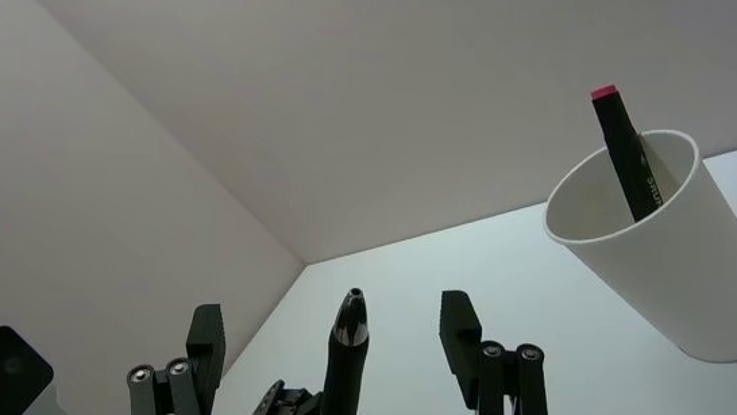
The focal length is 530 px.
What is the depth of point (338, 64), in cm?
58.3
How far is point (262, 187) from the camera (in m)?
0.874
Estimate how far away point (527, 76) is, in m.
0.466
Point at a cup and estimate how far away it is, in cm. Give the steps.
Position in the image: (660, 266)
Edges: (627, 302), (721, 192)
Span in pixels = sqrt((721 - 627)^2 + (302 - 192)^2) = 145 px
Physical span ≈ 7.5 cm
Distance = focal length * physical span / span in pixels = 530 * 7.5 / 145 = 27.4 cm
